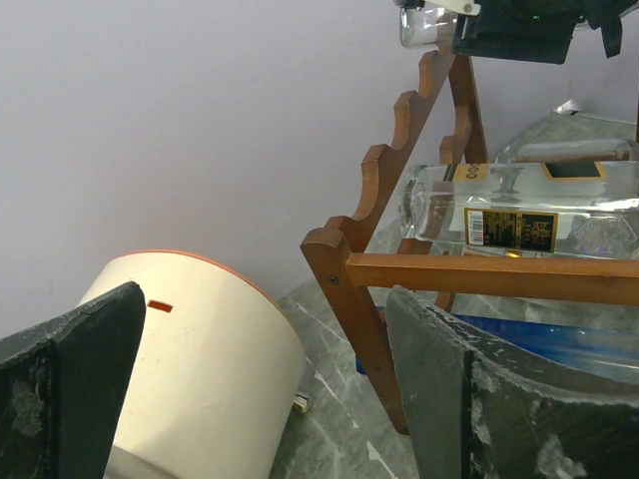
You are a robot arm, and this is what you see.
**In this picture, how far from the camera is the surface at [97, 234]?
[1] 237 millimeters
[2] 515 millimeters
[3] 349 millimeters
[4] 760 millimeters**
2

**which is deeper the surface at [125, 219] or the surface at [5, 421]
[1] the surface at [125, 219]
[2] the surface at [5, 421]**
1

**From where this photo was taken, how far away is the surface at [245, 350]?
[1] 254 millimeters
[2] 761 millimeters
[3] 528 millimeters
[4] 366 millimeters**
4

**Next: the surface at [385, 99] or the surface at [433, 391], which is closer to the camera?
[1] the surface at [385, 99]
[2] the surface at [433, 391]**
2

**Estimate how far from the lens the surface at [634, 237] is.
[1] 680 millimeters
[2] 352 millimeters**
2

